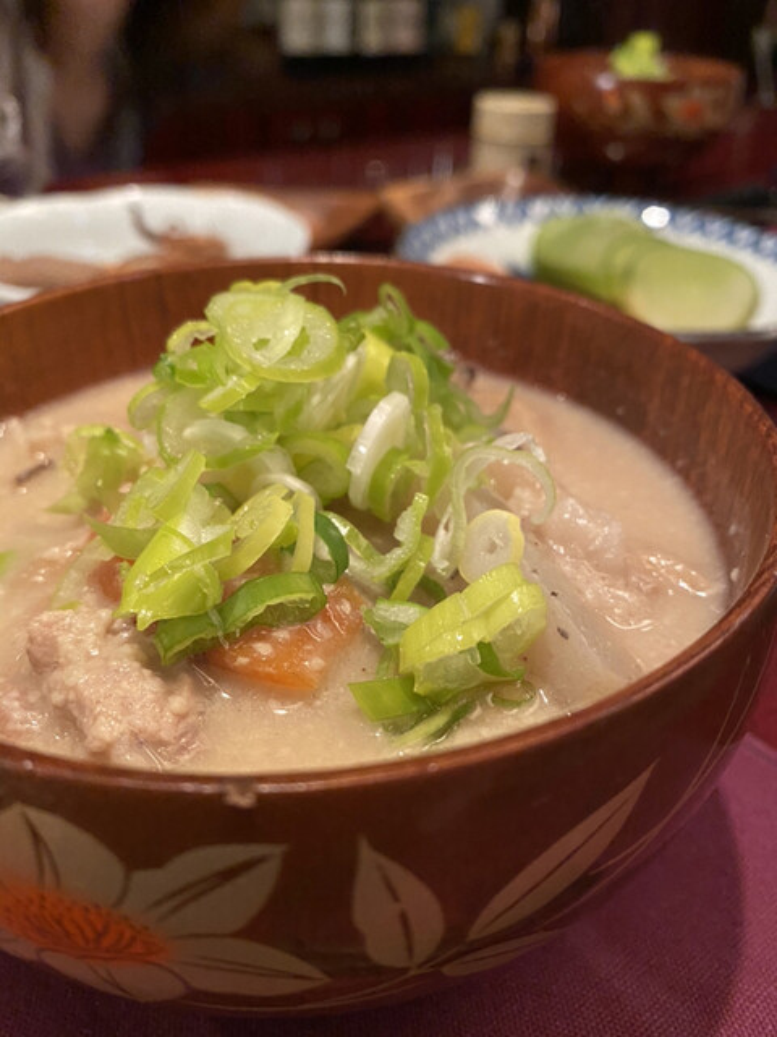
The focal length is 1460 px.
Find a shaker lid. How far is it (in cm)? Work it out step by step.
Position in the image: (513, 117)
Opposite edges: (473, 114), (554, 119)
Apparent span = √((554 - 473)² + (119 - 114)²) = 81 px
Actual span ≈ 4.7 cm
Depth = focal length × actual span / apparent span = 1460 × 4.7 / 81 = 84.7 cm
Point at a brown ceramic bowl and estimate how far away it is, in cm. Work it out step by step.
Position in the image: (638, 107)
Opposite edges: (538, 88), (740, 104)
Apparent span = √((740 - 538)² + (104 - 88)²) = 203 px
Actual span ≈ 11.6 cm
Depth = focal length × actual span / apparent span = 1460 × 11.6 / 203 = 83.4 cm
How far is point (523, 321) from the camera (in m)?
0.468
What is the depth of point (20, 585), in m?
0.403
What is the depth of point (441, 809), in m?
0.302
